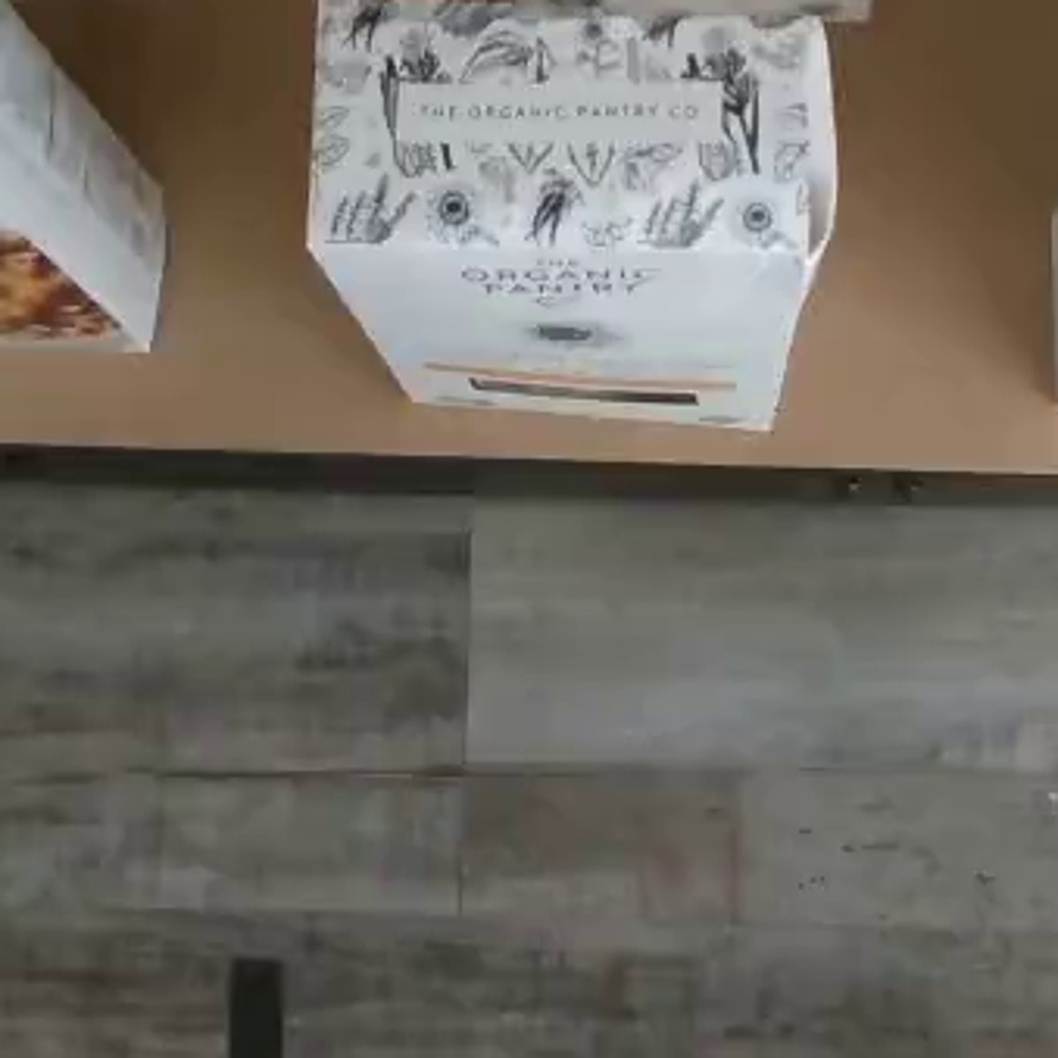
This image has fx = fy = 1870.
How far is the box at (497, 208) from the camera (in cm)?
44.0
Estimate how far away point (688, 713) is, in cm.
66.7
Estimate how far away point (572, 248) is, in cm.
43.9
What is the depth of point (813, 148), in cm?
43.7
